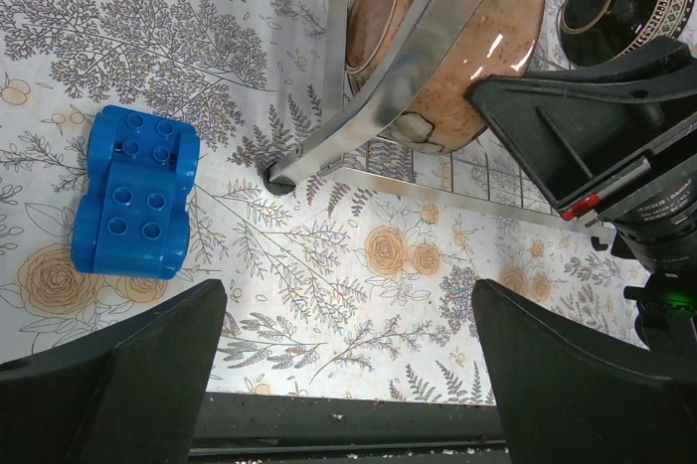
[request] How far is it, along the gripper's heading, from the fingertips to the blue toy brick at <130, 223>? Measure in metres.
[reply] To be level with the blue toy brick at <130, 223>, the gripper must still advance 0.062m.
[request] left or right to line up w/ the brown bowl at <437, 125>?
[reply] To bring the tool in line with the brown bowl at <437, 125>, nudge it right.
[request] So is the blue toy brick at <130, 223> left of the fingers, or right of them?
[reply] The side of the gripper that the blue toy brick at <130, 223> is on is the left.
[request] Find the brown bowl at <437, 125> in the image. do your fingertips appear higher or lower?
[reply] The fingertips are lower in the image.
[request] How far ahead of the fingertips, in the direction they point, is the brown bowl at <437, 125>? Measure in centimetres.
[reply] The approach-axis offset between the TCP and the brown bowl at <437, 125> is 10.9cm.
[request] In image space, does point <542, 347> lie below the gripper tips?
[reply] Yes.
